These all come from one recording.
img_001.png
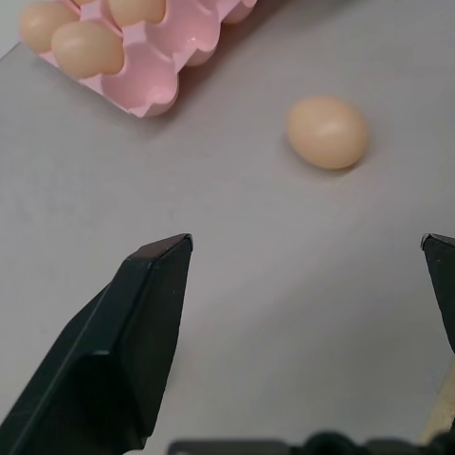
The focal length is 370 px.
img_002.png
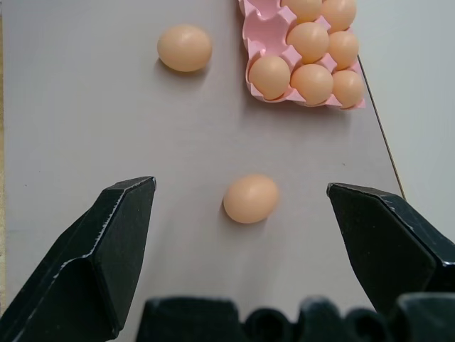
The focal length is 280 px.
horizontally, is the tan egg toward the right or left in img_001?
right
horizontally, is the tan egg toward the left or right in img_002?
right
